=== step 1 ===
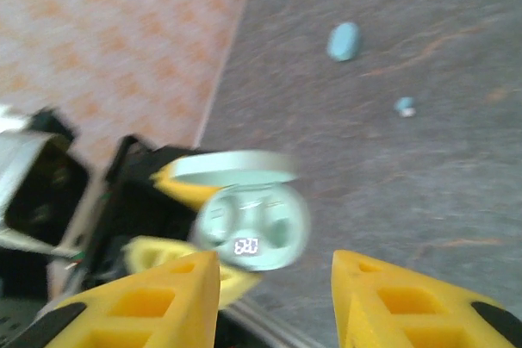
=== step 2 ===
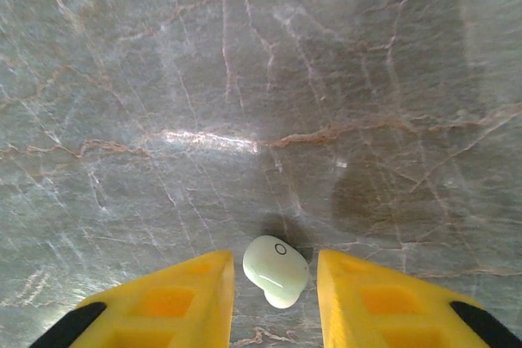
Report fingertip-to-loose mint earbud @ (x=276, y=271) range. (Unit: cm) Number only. 0.9
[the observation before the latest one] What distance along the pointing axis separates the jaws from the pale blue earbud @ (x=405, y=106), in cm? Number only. 35.7
